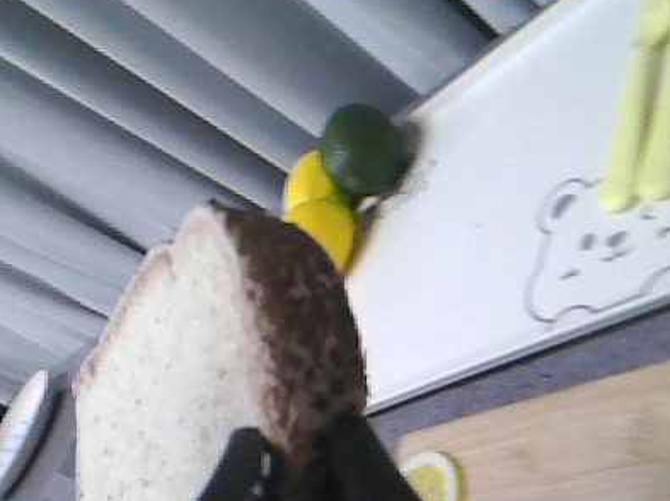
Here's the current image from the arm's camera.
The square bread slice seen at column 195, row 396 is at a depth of 14 centimetres.
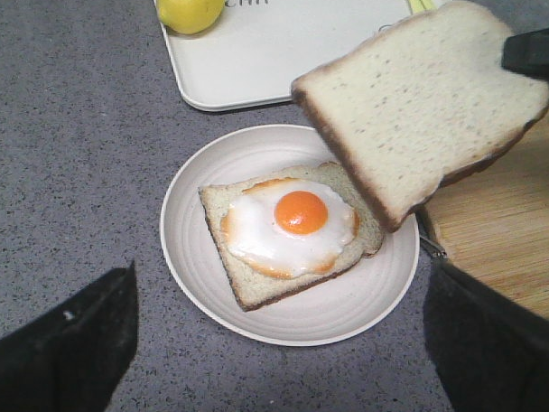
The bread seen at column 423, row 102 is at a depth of 26 centimetres.
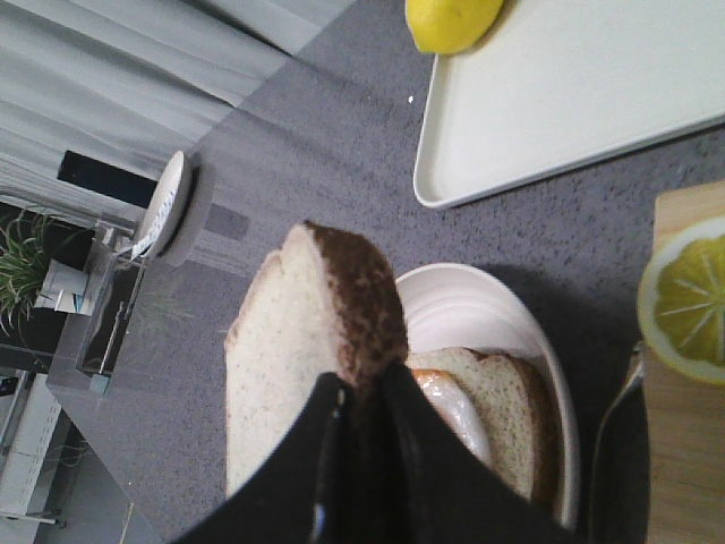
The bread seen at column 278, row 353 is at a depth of 15 centimetres.
